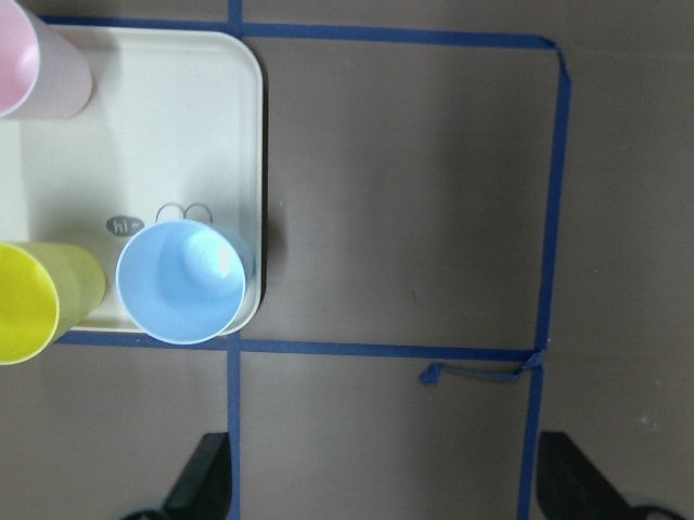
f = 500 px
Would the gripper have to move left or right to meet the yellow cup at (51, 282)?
Left
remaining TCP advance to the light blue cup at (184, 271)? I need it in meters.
0.214 meters
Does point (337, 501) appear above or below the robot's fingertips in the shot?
Below
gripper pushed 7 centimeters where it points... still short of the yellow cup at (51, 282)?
Yes
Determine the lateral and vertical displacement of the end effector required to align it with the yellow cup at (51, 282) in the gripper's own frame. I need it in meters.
Left: 0.192 meters; up: 0.030 meters
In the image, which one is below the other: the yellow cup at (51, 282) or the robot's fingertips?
The robot's fingertips
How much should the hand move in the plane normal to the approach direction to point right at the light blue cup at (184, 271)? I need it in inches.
Left: 5.3 inches; up: 1.1 inches
